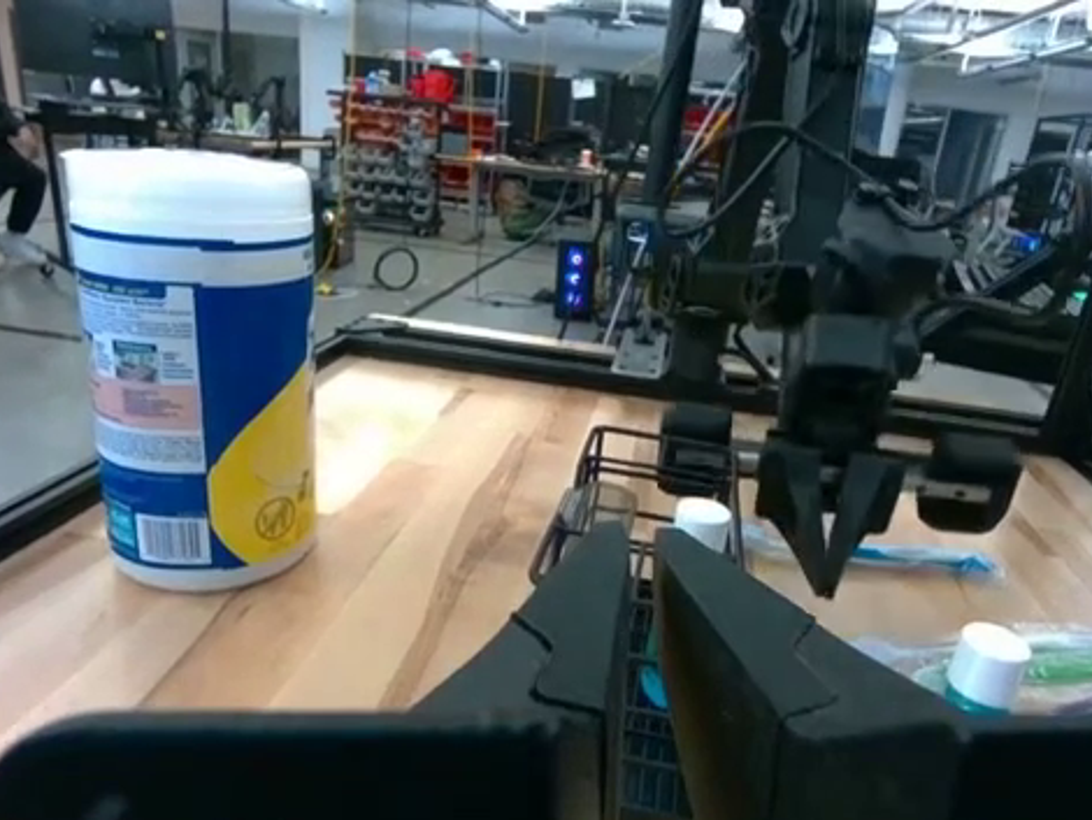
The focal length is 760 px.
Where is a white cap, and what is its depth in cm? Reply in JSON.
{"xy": [990, 660], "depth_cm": 33.9}
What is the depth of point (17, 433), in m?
2.497
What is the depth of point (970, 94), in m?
4.137
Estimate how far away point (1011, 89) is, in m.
4.096
